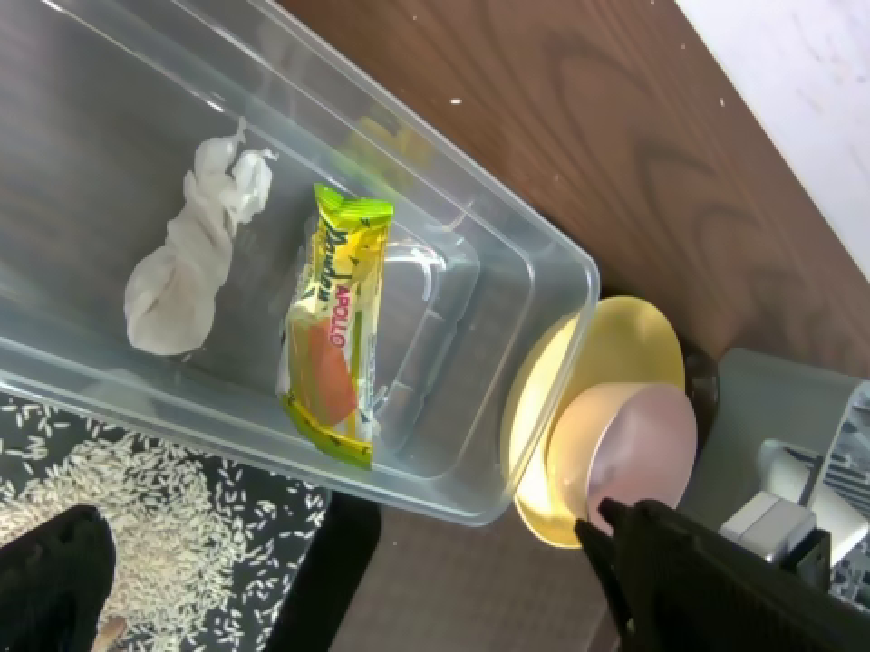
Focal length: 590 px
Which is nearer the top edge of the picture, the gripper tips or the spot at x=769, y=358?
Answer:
The spot at x=769, y=358 is nearer the top of the picture than the gripper tips.
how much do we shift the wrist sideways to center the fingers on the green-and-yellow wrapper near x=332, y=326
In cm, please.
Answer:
1.1 cm to the left, more or less.
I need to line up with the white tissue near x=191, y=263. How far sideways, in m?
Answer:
Best guess: 0.071 m to the left.
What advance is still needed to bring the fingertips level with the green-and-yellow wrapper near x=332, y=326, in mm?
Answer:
The green-and-yellow wrapper near x=332, y=326: 162 mm.
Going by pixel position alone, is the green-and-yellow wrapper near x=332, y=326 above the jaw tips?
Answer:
Yes.
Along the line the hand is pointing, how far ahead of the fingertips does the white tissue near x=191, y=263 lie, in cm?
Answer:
Around 16.4 cm to go.
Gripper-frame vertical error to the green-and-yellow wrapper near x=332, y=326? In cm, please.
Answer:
Go 4.2 cm down.
